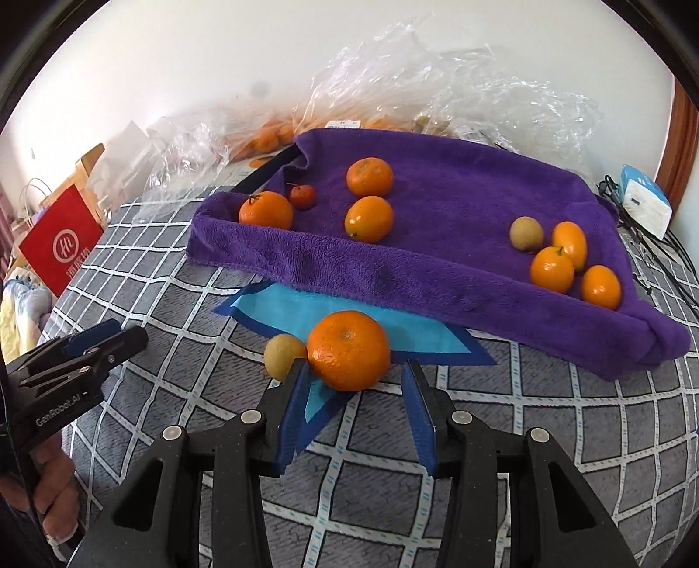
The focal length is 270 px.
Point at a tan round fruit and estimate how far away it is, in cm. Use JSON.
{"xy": [282, 348], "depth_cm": 12.5}
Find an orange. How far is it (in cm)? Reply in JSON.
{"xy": [348, 346], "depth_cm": 11.6}
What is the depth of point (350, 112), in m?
0.32
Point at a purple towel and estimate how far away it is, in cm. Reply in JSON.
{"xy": [448, 263], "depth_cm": 12.6}
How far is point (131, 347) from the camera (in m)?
0.13
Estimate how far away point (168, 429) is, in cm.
6.1
